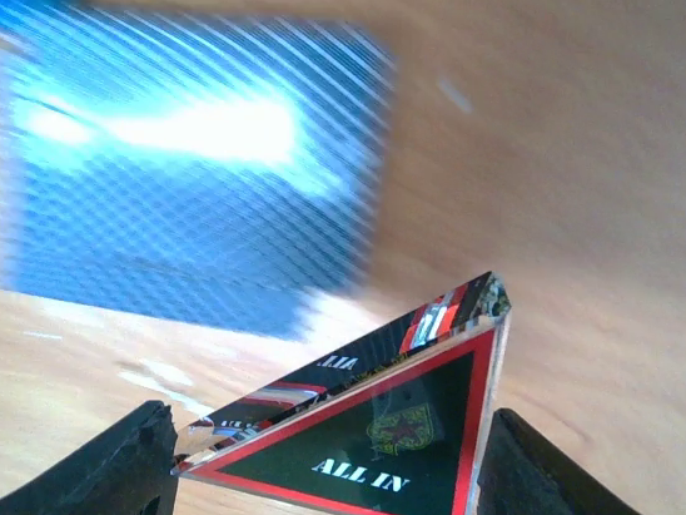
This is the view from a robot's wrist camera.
Prompt: Less than 5 cm from the camera: is that where the surface at (228, 145) is?
(A) Yes
(B) No
Response: B

Prompt: Distance from camera: which is greater, the surface at (666, 60) or the surface at (113, 342)?
(A) the surface at (666, 60)
(B) the surface at (113, 342)
Response: B

Prompt: How far does the camera sit from the surface at (511, 422)?
(A) 3.6 cm
(B) 5.6 cm
(C) 8.6 cm
Response: C

Prompt: What's the z-distance of the surface at (604, 405) from the camera?
(A) 14.4 cm
(B) 22.9 cm
Response: A

Prompt: the camera and the surface at (685, 202) more than 20 cm apart?
(A) No
(B) Yes
Response: A

